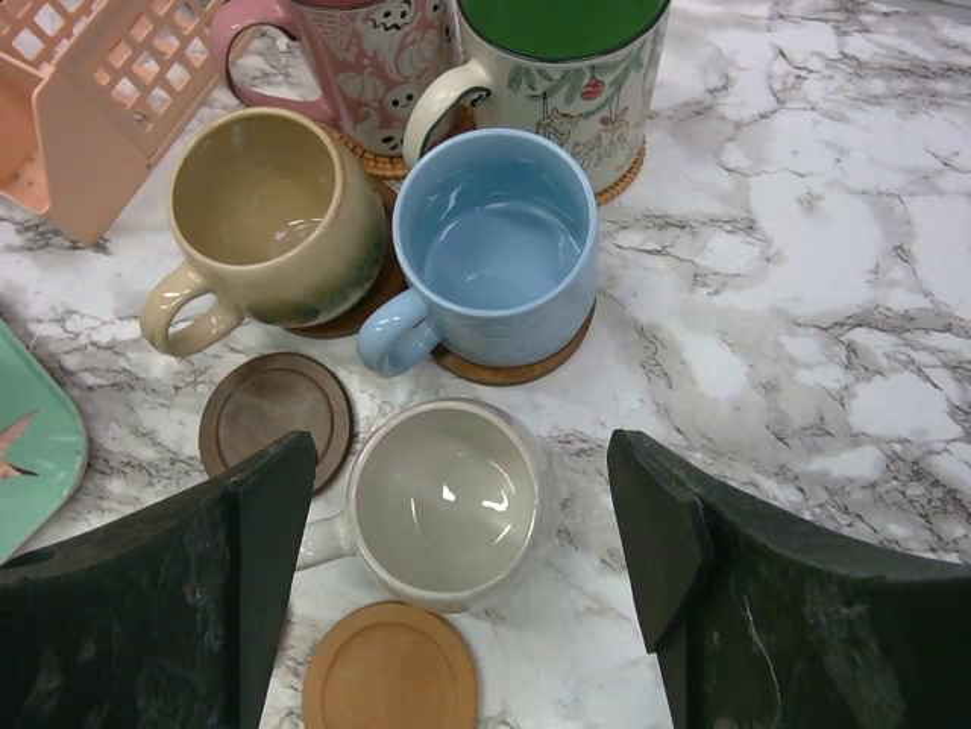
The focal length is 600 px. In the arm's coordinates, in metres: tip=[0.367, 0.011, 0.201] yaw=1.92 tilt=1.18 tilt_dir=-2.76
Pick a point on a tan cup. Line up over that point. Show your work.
Tan cup: at (278, 220)
Spot straight below the gripper: (493, 499)
Error right in the picture ~ -0.122 m
Error up in the picture ~ 0.157 m
Picture right, in the arm's axes = (cos(yaw), sin(yaw)) = (cos(1.92), sin(1.92)) = (-0.342, 0.940)
Picture up, in the arm's axes = (-sin(yaw), cos(yaw)) = (-0.940, -0.342)
Move = error right * picture right + error up * picture up = -0.122 * (-0.342, 0.940) + 0.157 * (-0.940, -0.342) = (-0.106, -0.168) m
New position = tip + move = (0.367, 0.011) + (-0.106, -0.168) = (0.261, -0.157) m
Length of the move = sqrt((-0.106)**2 + (-0.168)**2) = 0.199 m
Lined up to begin with (within 0.02 m)? 0.199 >= 0.02, so no
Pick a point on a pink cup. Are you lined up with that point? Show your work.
Pink cup: at (375, 53)
Spot straight below the gripper: (493, 499)
Error right in the picture ~ -0.051 m
Error up in the picture ~ 0.205 m
Picture right, in the arm's axes = (cos(yaw), sin(yaw)) = (cos(1.92), sin(1.92)) = (-0.342, 0.940)
Picture up, in the arm's axes = (-sin(yaw), cos(yaw)) = (-0.940, -0.342)
Move = error right * picture right + error up * picture up = -0.051 * (-0.342, 0.940) + 0.205 * (-0.940, -0.342) = (-0.175, -0.118) m
New position = tip + move = (0.367, 0.011) + (-0.175, -0.118) = (0.192, -0.107) m
Length of the move = sqrt((-0.175)**2 + (-0.118)**2) = 0.211 m
Lined up (within 0.02 m)? 0.211 >= 0.02, so no
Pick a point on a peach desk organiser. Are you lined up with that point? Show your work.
Peach desk organiser: at (106, 79)
Spot straight below the gripper: (493, 499)
Error right in the picture ~ -0.219 m
Error up in the picture ~ 0.235 m
Picture right, in the arm's axes = (cos(yaw), sin(yaw)) = (cos(1.92), sin(1.92)) = (-0.342, 0.940)
Picture up, in the arm's axes = (-sin(yaw), cos(yaw)) = (-0.940, -0.342)
Move = error right * picture right + error up * picture up = -0.219 * (-0.342, 0.940) + 0.235 * (-0.940, -0.342) = (-0.146, -0.286) m
New position = tip + move = (0.367, 0.011) + (-0.146, -0.286) = (0.221, -0.275) m
Length of the move = sqrt((-0.146)**2 + (-0.286)**2) = 0.321 m
Lined up (within 0.02 m)? 0.321 >= 0.02, so no
